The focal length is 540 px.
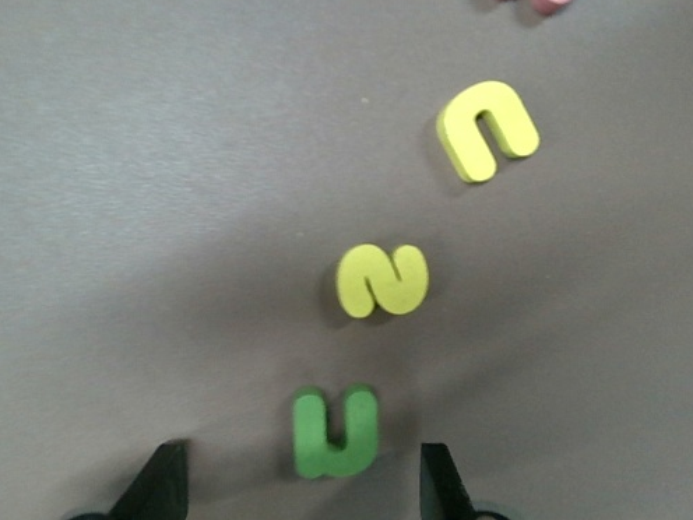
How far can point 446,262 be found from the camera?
0.158 metres

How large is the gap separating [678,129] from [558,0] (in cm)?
5.5

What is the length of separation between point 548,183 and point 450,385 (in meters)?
0.066

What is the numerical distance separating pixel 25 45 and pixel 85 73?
16 millimetres

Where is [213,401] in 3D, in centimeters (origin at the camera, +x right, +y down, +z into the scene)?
(-3.7, 4.0, 15.0)

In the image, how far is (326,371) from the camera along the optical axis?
154 millimetres

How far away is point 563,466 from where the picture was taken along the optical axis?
0.167 metres

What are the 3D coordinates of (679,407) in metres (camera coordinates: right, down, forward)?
(0.105, 0.047, 0.171)

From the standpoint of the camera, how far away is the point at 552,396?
0.165m

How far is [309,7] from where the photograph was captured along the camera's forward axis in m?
0.147

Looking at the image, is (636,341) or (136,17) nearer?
(136,17)

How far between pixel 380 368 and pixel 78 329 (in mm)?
84

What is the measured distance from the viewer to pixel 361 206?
0.153 meters

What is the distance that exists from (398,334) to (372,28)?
0.086m

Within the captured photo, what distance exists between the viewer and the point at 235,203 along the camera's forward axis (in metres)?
0.148

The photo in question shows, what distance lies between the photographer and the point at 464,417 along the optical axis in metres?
0.161

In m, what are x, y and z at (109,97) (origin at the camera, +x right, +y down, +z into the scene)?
(-0.063, -0.043, 0.141)

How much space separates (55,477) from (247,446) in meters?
0.053

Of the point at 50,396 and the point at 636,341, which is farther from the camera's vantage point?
the point at 636,341

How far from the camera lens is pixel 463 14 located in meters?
0.154

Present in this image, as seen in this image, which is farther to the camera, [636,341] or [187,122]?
[636,341]
